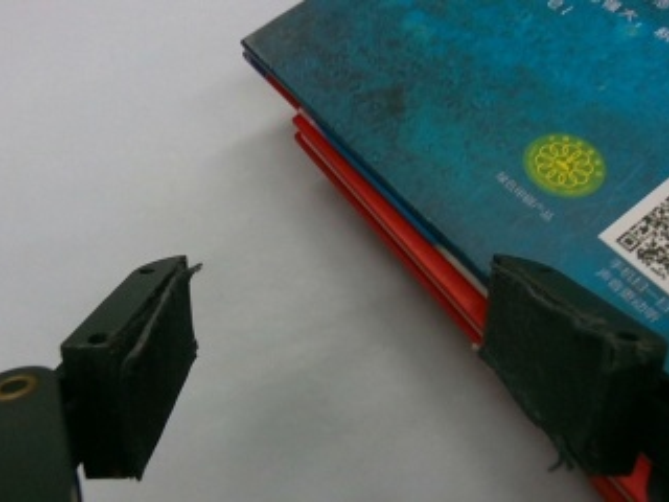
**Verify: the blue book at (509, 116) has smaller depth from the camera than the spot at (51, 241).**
yes

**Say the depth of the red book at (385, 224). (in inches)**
5.0in

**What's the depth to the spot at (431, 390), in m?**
0.135m

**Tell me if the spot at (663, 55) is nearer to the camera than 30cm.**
yes

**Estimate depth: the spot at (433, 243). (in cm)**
11.6cm

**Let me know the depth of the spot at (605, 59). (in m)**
0.128m

